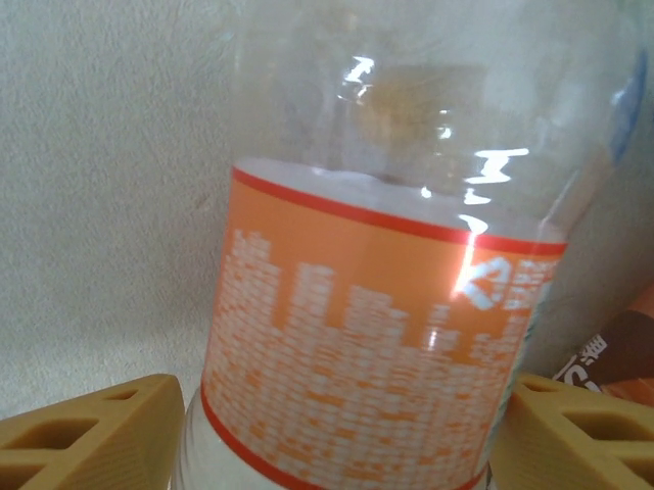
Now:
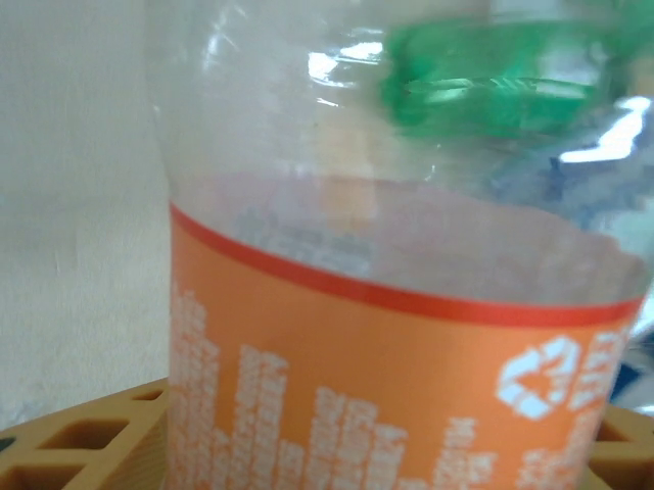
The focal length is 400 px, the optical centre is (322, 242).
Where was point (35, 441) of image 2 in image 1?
on the gripper
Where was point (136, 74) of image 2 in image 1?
out of view
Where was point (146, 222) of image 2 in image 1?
[34, 48]
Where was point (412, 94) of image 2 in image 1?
out of view
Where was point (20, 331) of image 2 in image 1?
out of view
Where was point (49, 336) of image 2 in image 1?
out of view
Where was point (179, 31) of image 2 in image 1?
out of view
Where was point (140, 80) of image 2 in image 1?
out of view
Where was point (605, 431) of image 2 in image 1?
on the gripper
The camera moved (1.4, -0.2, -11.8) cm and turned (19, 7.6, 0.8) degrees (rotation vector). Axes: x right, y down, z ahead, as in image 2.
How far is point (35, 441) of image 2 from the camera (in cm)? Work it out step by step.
Match in image 1: it moves with the camera, so can't triangulate
Depth by eye ≈ 6.3 cm
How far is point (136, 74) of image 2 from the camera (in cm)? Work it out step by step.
Match in image 1: out of view, so can't triangulate
Depth by eye ≈ 21.4 cm
